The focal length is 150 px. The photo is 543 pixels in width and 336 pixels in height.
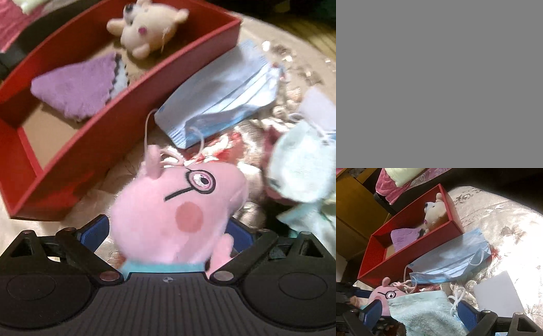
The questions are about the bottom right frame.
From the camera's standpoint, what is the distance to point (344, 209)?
0.78 metres

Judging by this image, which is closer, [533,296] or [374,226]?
[533,296]

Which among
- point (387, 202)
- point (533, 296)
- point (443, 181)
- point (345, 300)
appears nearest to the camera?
point (533, 296)

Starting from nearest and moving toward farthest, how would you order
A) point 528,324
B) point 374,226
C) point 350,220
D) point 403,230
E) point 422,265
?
1. point 528,324
2. point 422,265
3. point 403,230
4. point 350,220
5. point 374,226

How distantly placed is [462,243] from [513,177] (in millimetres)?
393

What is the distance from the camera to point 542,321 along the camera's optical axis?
0.496ft

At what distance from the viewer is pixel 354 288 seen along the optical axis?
0.896 ft

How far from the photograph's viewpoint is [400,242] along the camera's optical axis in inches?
16.34

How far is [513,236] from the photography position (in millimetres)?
246

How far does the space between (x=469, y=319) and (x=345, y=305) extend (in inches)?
7.90

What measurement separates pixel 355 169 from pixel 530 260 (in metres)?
1.26

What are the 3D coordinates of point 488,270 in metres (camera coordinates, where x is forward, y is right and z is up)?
(0.242, 0.083, -0.029)

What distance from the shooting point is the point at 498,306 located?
18.5cm

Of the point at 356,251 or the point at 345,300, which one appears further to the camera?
the point at 356,251

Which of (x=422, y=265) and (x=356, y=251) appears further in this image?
(x=356, y=251)

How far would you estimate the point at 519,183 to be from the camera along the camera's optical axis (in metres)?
0.48

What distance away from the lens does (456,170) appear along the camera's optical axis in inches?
18.37

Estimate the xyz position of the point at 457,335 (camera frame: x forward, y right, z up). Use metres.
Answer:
(0.161, 0.024, -0.099)

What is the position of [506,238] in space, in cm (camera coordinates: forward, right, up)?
(25.4, 12.2, 2.7)

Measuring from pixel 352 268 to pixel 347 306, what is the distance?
110.7cm

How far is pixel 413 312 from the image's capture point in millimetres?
187

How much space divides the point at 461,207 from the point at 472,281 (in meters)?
0.21

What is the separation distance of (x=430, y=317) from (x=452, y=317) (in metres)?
0.03
